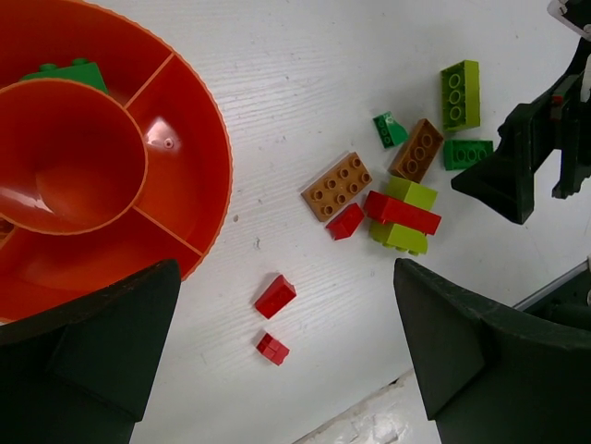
Prompt: In the image, should the lime brick at (x=460, y=79) move up or down to reach the small red cube at (x=271, y=349)?
Response: Down

Prompt: In the camera image, which side of the hand is the small red cube at (x=271, y=349) on: right or left?
Response: Left

Prompt: Which way must the lime brick at (x=460, y=79) move to reach the small red cube at (x=271, y=349), left or right?
Response: Left

